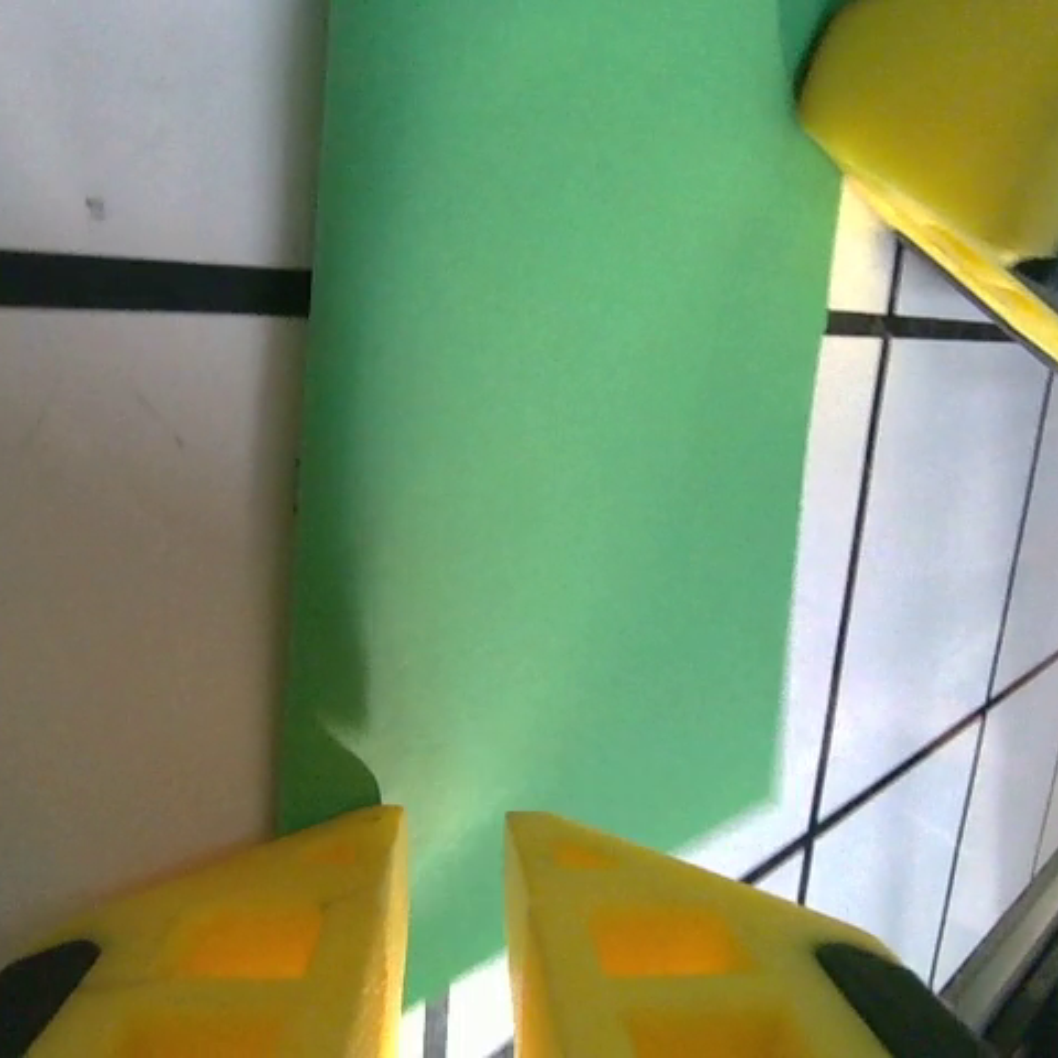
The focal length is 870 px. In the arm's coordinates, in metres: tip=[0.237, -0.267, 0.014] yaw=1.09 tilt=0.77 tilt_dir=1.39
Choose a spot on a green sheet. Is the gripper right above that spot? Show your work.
Green sheet: at (578, 221)
Going straight down, the gripper lands at: (415, 827)
Gap right in the picture ≈ 0.023 m
Gap up in the picture ≈ 0.066 m
Picture right, in the arm's axes = (cos(yaw), sin(yaw)) = (cos(1.09), sin(1.09)) = (0.462, 0.887)
Picture up, in the arm's axes = (-sin(yaw), cos(yaw)) = (-0.887, 0.462)
Move = gap right × picture right + gap up × picture up = 0.023 × (0.462, 0.887) + 0.066 × (-0.887, 0.462) = (-0.048, 0.051) m
Goal = tip + move = (0.237, -0.267) + (-0.048, 0.051) = (0.189, -0.216) m
Length of the move = √((-0.048)² + 0.051²) = 0.070 m
Lined up (within 0.02 m)? 0.070 ≥ 0.02, so no
